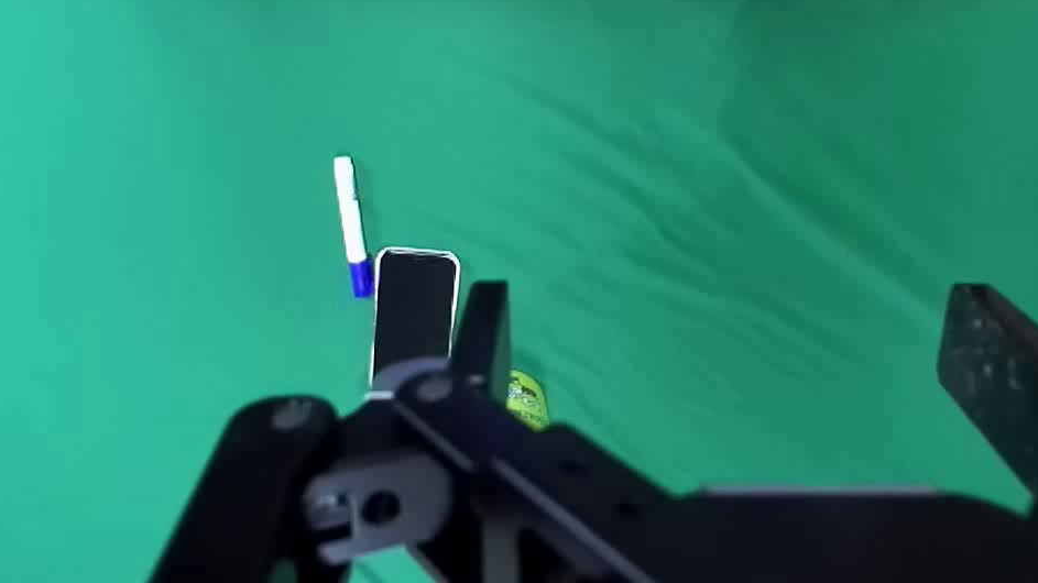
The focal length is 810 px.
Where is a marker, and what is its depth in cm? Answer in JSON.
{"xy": [362, 270], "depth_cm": 73.3}
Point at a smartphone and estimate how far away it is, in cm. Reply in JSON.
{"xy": [416, 272], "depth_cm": 73.9}
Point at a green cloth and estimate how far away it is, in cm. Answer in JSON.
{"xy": [724, 134], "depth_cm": 73.6}
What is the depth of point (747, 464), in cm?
86.2
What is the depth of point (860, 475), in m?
0.89
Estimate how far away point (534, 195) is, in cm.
73.3
